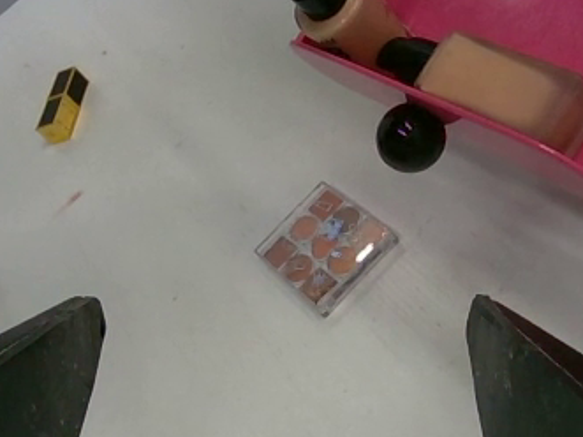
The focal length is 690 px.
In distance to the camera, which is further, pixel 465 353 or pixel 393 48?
pixel 465 353

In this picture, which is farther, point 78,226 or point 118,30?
point 118,30

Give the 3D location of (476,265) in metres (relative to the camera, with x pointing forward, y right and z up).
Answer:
(0.380, 0.103, -0.026)

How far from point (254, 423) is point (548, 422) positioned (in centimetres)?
30.6

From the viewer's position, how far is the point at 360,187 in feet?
1.474

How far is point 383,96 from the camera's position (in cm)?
32.2

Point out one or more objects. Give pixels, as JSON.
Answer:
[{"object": "square clear-cased pink-pan palette", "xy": [326, 245]}]

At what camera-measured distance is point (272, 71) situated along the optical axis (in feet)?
1.833

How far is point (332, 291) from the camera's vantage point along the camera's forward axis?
0.409m

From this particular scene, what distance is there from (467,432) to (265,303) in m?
0.152

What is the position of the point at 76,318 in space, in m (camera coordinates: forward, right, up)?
(0.137, -0.042, -0.020)

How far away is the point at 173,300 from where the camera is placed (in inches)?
18.51

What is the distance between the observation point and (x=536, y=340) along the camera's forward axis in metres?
0.115

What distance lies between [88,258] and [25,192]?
0.135 meters

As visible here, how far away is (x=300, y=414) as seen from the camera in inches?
14.91

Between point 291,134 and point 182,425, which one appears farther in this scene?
point 291,134

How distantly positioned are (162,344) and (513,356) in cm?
36.1

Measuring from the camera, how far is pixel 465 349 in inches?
13.99
